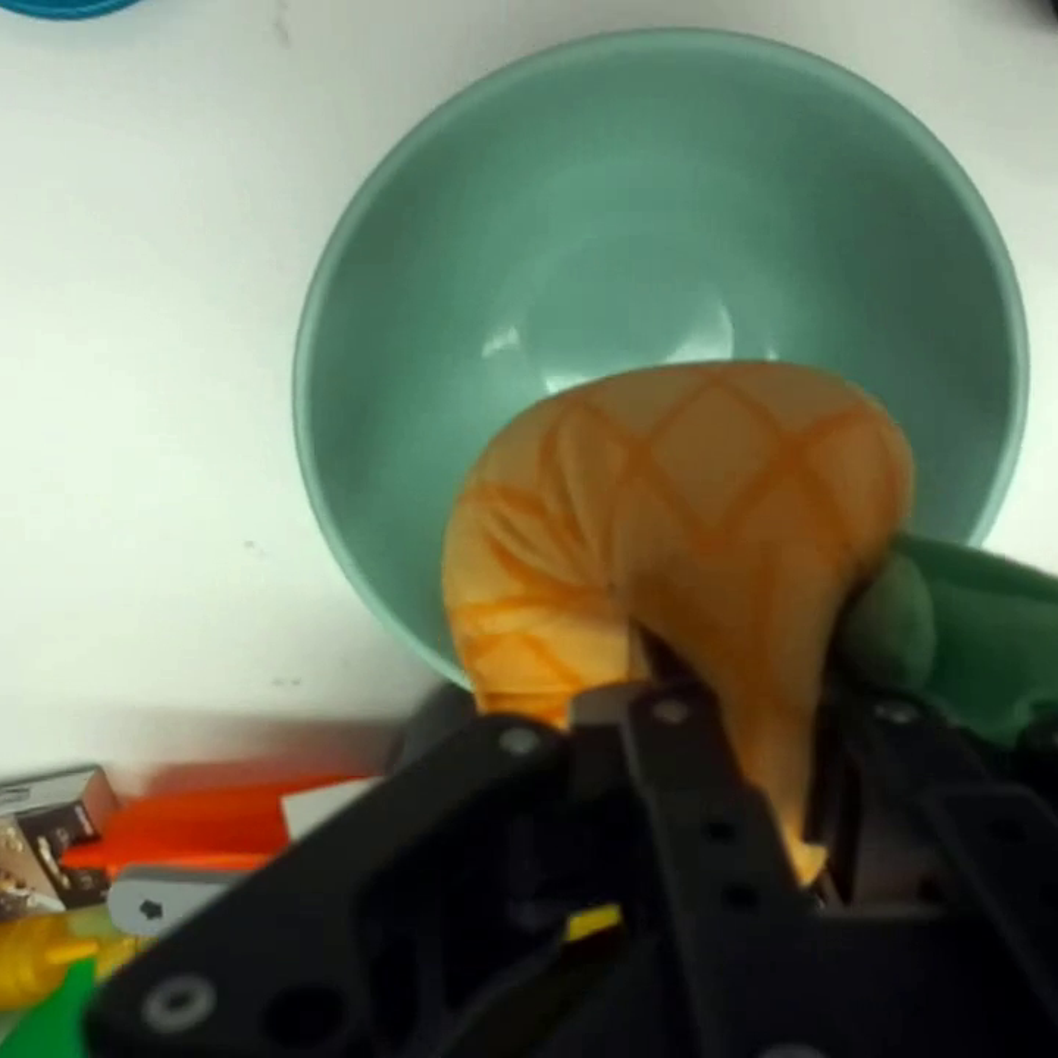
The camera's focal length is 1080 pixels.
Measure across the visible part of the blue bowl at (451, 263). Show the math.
Real size: about 15.9 cm
Edge pixels: (292, 419), (999, 234)
Size in pixels = sqrt((999 - 292)^2 + (419 - 234)^2) = 731 px
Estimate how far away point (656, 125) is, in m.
0.254
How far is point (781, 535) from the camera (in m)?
0.144
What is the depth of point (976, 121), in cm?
30.1
